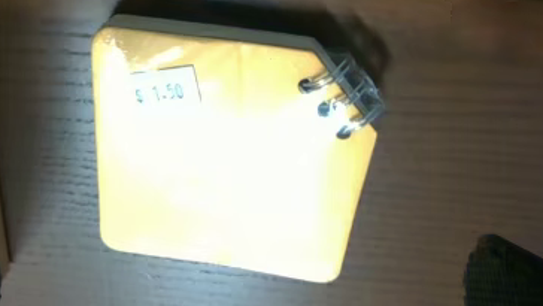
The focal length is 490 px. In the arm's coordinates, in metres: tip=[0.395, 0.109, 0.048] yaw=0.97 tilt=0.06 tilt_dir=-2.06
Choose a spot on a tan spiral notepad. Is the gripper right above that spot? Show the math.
Tan spiral notepad: at (236, 136)
Spot straight below the gripper: (237, 146)
Error right in the image ≈ 0.000 m
Error up in the image ≈ 0.004 m
Image right, in the arm's axes = (cos(yaw), sin(yaw)) = (cos(0.97), sin(0.97)) = (0.565, 0.825)
Image up, in the arm's axes = (-sin(yaw), cos(yaw)) = (-0.825, 0.565)
Move = error right · image right + error up · image up = 0.000 · (0.565, 0.825) + 0.004 · (-0.825, 0.565) = (-0.003, 0.002) m
Goal = tip + move = (0.395, 0.109) + (-0.003, 0.002) = (0.392, 0.111) m
Length of the move = √((-0.003)² + 0.002²) = 0.004 m
Lined up (within 0.02 m)? 0.004 < 0.02, so yes
